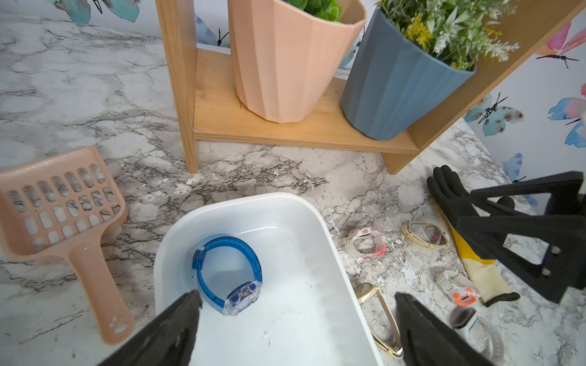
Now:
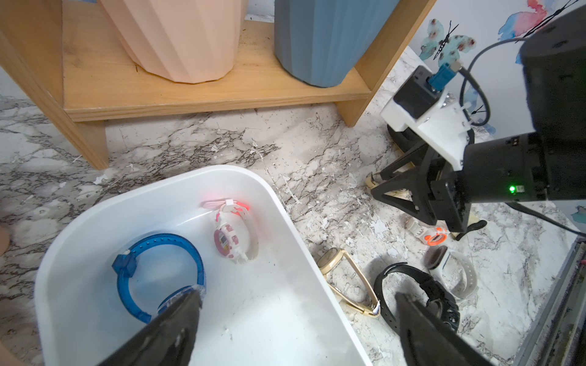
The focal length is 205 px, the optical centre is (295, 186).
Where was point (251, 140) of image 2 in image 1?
[306, 171]
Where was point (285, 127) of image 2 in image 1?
[335, 165]
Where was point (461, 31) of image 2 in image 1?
[509, 103]
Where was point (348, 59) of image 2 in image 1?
[406, 121]
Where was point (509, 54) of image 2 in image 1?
[559, 133]
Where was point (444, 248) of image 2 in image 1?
[472, 311]
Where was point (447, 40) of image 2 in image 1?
[494, 109]
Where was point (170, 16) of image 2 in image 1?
[284, 81]
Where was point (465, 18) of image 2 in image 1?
[517, 94]
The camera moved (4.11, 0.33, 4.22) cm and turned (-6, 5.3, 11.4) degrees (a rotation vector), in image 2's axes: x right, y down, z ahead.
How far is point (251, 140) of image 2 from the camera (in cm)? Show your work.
Same point in image 1: (306, 171)
Lens distortion: small
With the camera's turn undone = (306, 171) rotated by (6, -5.3, -11.4) degrees = (282, 149)
Disparity in x = 282 − 251 = 31 px
Pixels from centre = 282 − 295 = -13 px
Depth = (focal length × move right − pixels from centre × move ahead) / disparity = (205 × 4.11 − (-13) × 4.22) / 31 = (842.55 − (-54.86)) / 31 = 897.41 / 31 = 28.9 cm
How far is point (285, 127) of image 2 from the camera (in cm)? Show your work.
Same point in image 1: (335, 165)
Lens distortion: small
With the camera's turn undone = (335, 165) rotated by (6, -5.3, -11.4) degrees = (309, 138)
Disparity in x = 309 − 285 = 24 px
Pixels from centre = 309 − 295 = 14 px
Depth = (focal length × move right − pixels from centre × move ahead) / disparity = (205 × 4.11 − 14 × 4.22) / 24 = (842.55 − 59.08) / 24 = 783.47 / 24 = 32.6 cm
